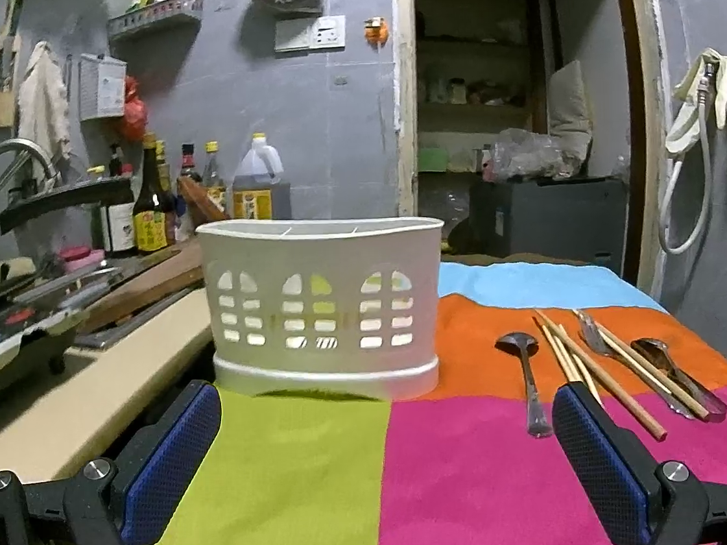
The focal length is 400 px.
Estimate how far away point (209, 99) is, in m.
0.873
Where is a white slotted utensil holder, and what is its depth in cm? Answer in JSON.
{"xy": [324, 306], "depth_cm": 27.1}
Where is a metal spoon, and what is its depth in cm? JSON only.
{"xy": [525, 377], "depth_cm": 30.2}
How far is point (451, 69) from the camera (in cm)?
203.1
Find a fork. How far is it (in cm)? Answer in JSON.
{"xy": [598, 339], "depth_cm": 36.0}
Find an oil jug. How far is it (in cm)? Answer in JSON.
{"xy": [261, 186], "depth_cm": 83.4}
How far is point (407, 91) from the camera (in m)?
0.885
